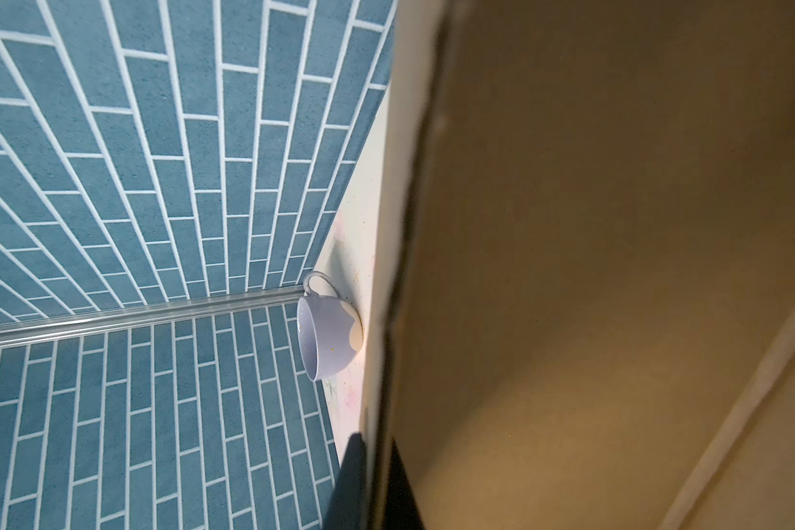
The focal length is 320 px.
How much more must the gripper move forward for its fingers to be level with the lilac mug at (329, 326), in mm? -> That'd be 302 mm.
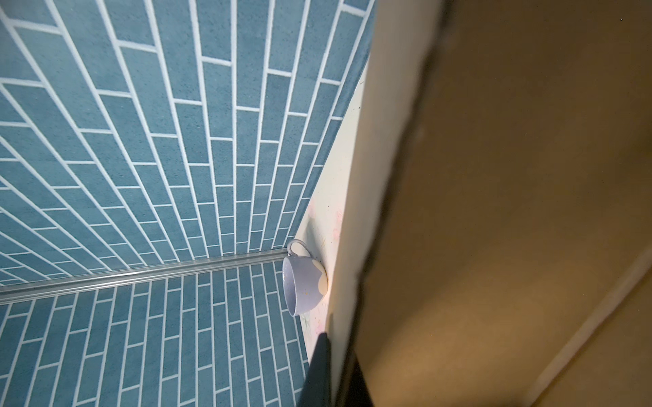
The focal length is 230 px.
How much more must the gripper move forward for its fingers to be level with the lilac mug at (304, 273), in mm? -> That'd be 298 mm.
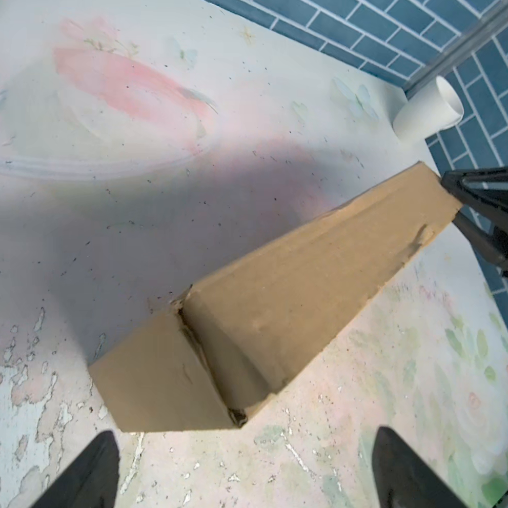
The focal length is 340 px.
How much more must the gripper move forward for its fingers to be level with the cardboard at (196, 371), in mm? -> That'd be 36 mm.
